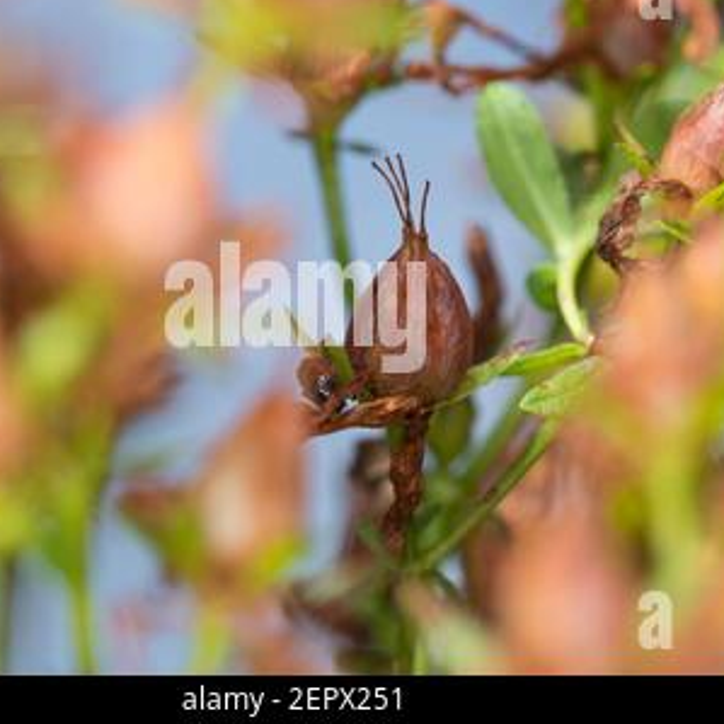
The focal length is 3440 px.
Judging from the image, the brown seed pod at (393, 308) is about 0.012 meters long.
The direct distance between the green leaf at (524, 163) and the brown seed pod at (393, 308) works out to 0.021 meters.
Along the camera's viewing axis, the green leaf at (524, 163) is 0.180 meters out.
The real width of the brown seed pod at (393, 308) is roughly 0.005 meters.
